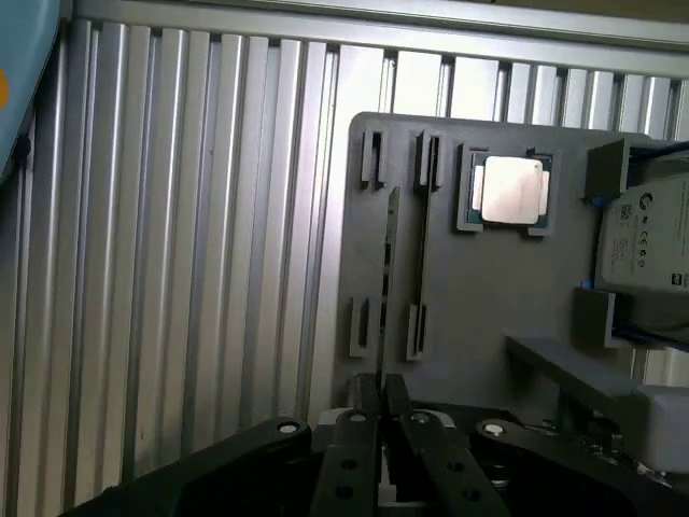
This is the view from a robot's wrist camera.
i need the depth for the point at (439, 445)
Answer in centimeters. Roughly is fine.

9 cm from the camera.

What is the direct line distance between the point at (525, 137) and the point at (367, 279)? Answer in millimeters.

Estimated: 143 mm.

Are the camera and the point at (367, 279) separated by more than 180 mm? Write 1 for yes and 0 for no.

1

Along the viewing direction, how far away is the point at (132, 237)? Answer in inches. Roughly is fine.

Maybe 11 in.

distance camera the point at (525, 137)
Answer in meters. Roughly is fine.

Close to 0.28 m.

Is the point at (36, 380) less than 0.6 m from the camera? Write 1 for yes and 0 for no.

1

